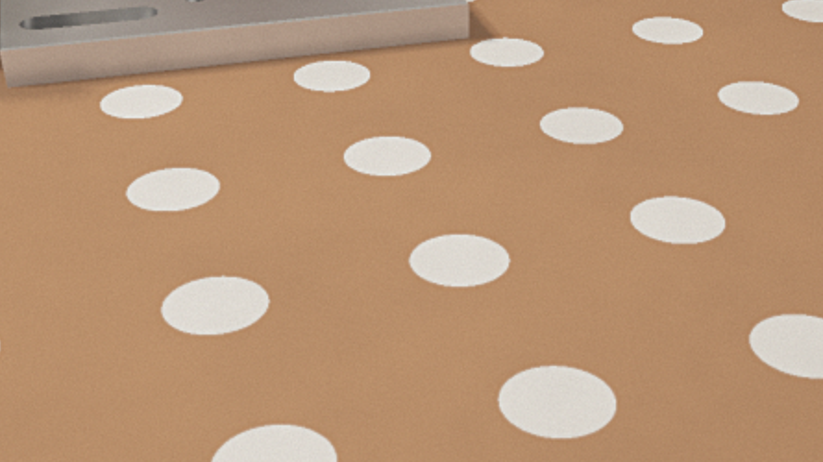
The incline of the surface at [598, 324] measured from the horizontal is 0°.
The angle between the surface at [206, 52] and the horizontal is 90°.
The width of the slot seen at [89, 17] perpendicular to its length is 1.0 cm.
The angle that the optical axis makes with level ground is 30°.
